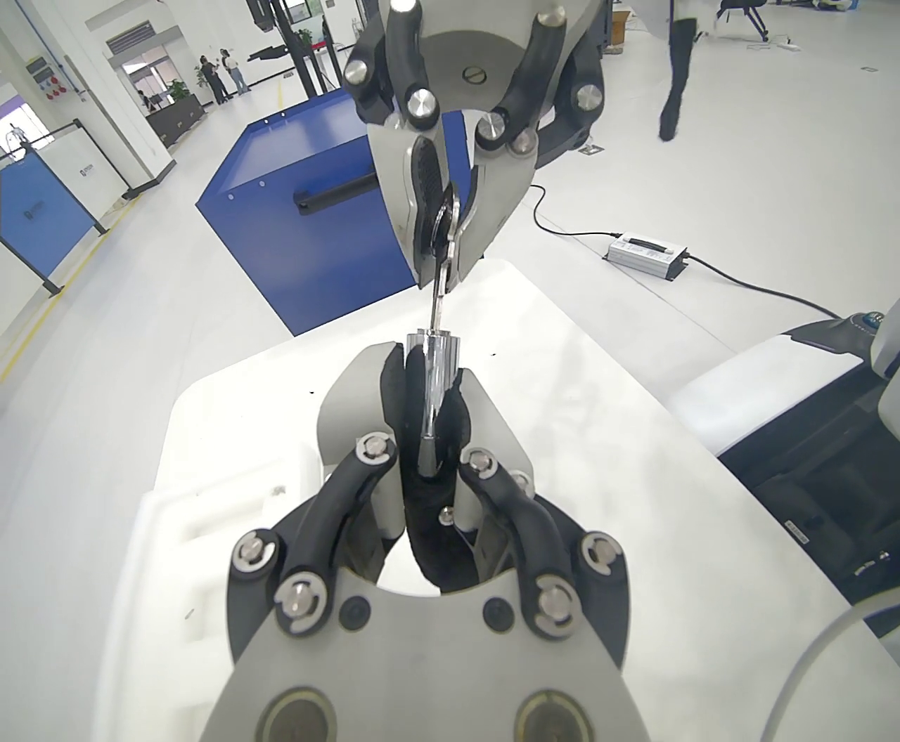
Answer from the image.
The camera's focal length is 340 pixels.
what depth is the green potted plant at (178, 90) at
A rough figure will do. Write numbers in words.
Five hundred two centimetres
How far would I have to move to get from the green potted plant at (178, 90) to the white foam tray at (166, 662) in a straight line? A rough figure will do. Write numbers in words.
Seven hundred eighty-five centimetres
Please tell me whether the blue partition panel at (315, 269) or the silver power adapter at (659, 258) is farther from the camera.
The silver power adapter
